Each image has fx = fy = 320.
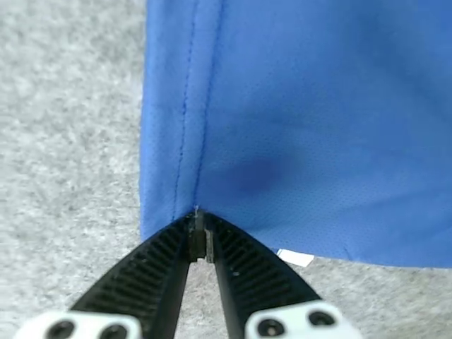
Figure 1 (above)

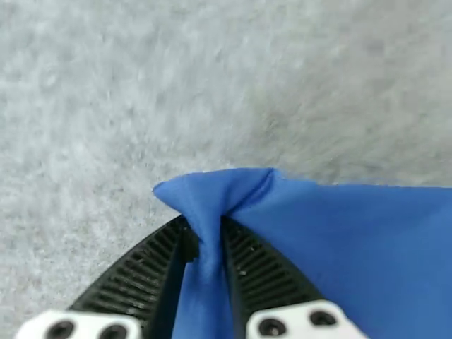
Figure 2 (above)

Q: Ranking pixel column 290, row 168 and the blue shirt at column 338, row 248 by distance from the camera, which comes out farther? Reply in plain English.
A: Pixel column 290, row 168, I'd say.
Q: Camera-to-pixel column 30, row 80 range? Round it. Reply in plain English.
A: Close to 7 inches.
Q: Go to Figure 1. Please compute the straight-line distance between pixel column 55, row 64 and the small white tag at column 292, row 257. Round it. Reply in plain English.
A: I get 5 inches.
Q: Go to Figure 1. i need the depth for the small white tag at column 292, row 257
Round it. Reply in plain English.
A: I'd estimate 6 inches.
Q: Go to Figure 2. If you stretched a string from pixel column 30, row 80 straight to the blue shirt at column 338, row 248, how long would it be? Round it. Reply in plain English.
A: Close to 7 inches.
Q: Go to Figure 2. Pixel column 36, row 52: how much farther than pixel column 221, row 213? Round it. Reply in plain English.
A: Around 1 inch, I think.
